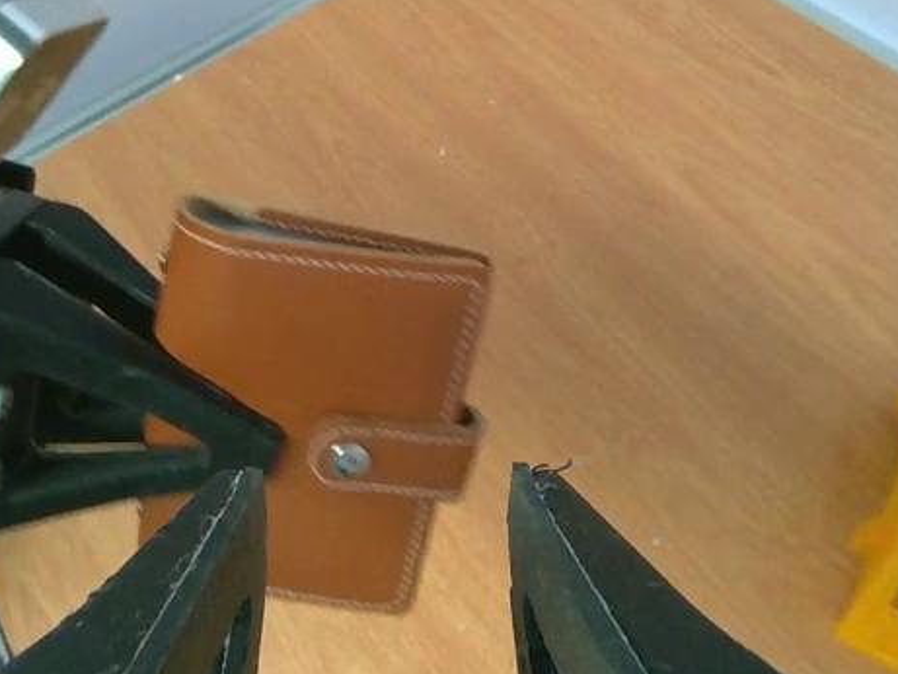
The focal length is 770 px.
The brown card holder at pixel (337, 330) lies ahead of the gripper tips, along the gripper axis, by 3.0 in.
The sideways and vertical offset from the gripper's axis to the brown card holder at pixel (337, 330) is 0.4 in left and 0.9 in down.
